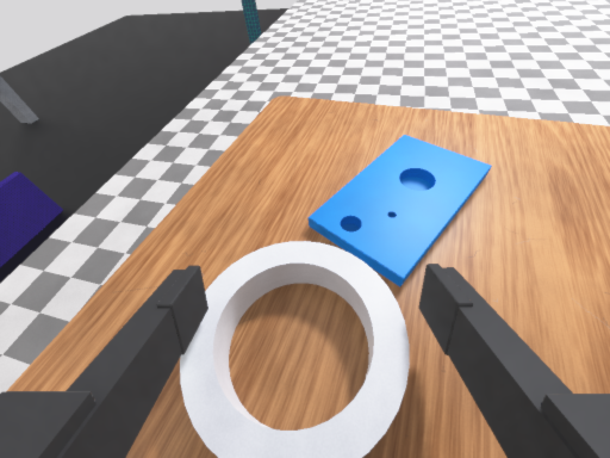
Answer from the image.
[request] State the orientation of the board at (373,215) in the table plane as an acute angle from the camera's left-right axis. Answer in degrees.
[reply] 47 degrees
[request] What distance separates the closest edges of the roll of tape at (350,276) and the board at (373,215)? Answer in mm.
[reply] 13 mm
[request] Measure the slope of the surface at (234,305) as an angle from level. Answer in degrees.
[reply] 89 degrees
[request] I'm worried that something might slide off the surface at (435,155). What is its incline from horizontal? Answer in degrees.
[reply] 0 degrees
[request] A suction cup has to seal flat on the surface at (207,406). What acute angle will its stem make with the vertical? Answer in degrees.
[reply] 0 degrees
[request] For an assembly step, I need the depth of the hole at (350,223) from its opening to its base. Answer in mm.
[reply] 9 mm
